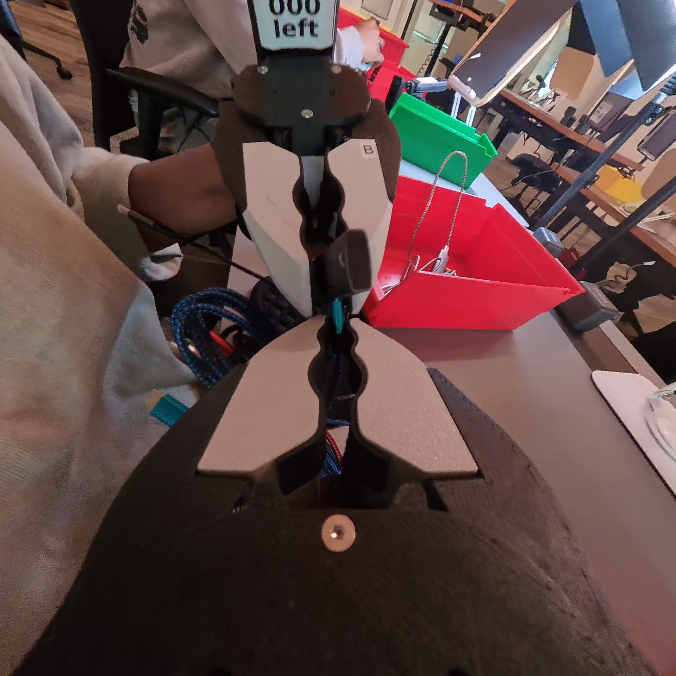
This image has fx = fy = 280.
The distance between the lens and point column 663, row 376 is 1553 millimetres.
Point column 629, row 420 sits 406 millimetres from the camera.
Out of point column 329, row 124 and the dark hub near column 349, row 261, the one further from the camera is point column 329, row 124.
